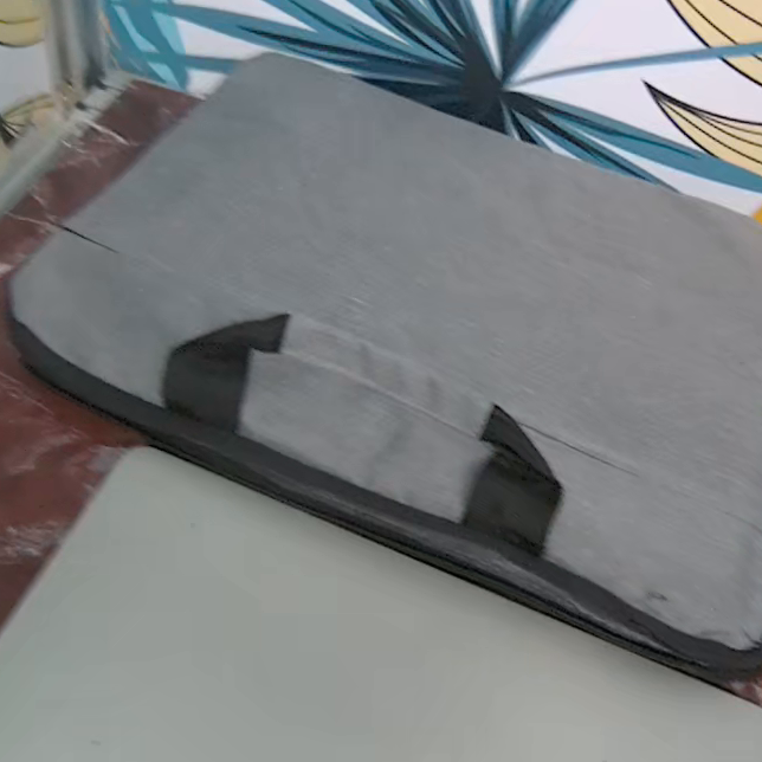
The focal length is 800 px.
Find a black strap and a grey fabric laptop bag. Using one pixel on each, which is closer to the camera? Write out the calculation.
Black strap: at (512, 493), depth ≈ 34.8 cm
Grey fabric laptop bag: at (426, 325), depth ≈ 42.2 cm
Compare the depths: 34.8 < 42.2
Answer: black strap
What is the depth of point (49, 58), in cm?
60.2
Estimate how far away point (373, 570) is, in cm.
34.8
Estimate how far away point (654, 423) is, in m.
0.406
